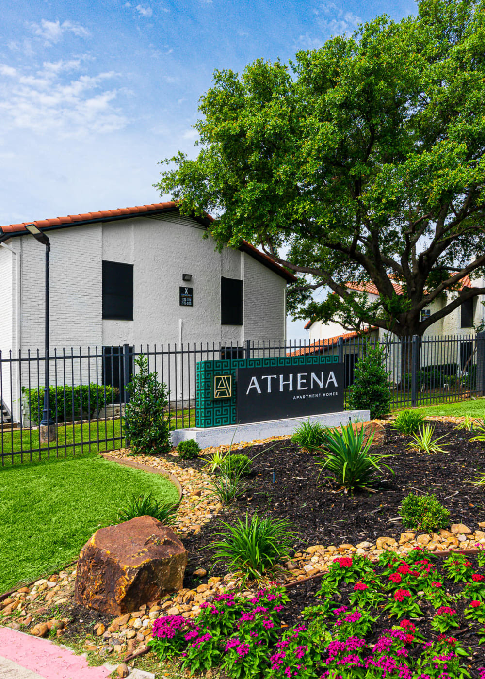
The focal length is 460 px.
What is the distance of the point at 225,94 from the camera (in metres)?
17.3

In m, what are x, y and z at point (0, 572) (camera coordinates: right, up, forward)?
(-2.17, -2.10, 4.10)

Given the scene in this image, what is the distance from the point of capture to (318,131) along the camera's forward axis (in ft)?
49.8

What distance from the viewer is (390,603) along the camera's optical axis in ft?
9.92

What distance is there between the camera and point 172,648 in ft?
9.30

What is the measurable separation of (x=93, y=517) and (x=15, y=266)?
1008cm

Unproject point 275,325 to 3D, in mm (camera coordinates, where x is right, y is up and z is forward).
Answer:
(1556, 657, 21672)

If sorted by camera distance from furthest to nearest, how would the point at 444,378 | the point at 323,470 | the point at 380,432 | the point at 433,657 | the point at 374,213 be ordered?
the point at 444,378 > the point at 374,213 > the point at 380,432 > the point at 323,470 > the point at 433,657

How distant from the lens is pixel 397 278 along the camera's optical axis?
23.4m

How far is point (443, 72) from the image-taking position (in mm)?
15633

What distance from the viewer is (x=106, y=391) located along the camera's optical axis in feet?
46.8

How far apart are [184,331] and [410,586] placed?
1525cm

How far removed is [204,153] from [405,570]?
16974mm

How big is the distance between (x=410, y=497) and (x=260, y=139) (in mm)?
14095

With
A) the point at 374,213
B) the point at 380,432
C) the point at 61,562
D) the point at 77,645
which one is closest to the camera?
the point at 77,645

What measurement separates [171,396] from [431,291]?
13631 millimetres

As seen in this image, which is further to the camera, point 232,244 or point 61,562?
point 232,244

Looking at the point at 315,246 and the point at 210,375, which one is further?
the point at 315,246

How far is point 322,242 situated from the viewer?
17984 mm

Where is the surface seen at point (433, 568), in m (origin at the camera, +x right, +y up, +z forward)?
(1.46, -1.75, 3.49)

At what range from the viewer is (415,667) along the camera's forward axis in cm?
250

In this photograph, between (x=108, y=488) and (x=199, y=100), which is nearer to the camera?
(x=108, y=488)

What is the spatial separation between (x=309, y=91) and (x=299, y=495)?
15637mm
